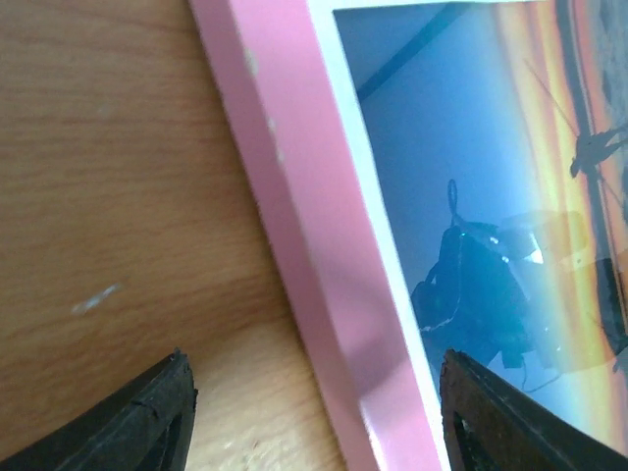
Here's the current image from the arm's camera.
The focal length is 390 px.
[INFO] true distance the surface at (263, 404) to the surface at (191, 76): 9.1 cm.
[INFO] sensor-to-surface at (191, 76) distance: 9.9 cm.
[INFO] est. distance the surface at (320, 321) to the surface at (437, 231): 6.6 cm.
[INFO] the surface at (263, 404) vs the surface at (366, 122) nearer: The surface at (263, 404).
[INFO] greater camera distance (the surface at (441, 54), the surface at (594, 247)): The surface at (594, 247).
